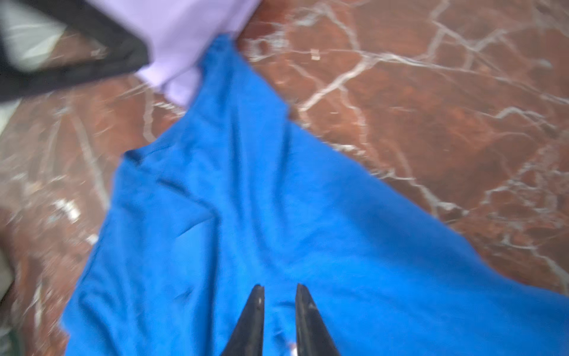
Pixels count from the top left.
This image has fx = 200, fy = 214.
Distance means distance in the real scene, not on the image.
What is the distance between the spot at 189,249 and the spot at 189,28, measured point to point?
Best guess: 20.7 cm.
the depth at the spot at 432,149?
Approximately 16.8 cm.
How far into the scene is the spot at 189,249, counting from the camera?
20.6 cm or so.
Which of the spot at 189,28 and the spot at 442,219 is at the front, depth-wise?
That would be the spot at 442,219.
Would you say the spot at 490,31 sits under 8.5 cm away from the camera?
No.
Estimate the camera's range to the spot at 503,197.
Depth: 15.2 cm.
how far is it the spot at 503,197 to the spot at 442,219
~4.4 cm
the spot at 247,284 further than 10 cm from cam
Yes.
